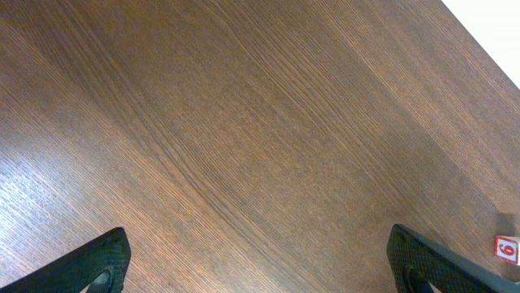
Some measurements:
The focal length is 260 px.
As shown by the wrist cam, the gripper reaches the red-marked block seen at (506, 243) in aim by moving down.
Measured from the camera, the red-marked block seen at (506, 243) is 14 inches away.
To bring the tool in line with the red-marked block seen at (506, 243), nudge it right.
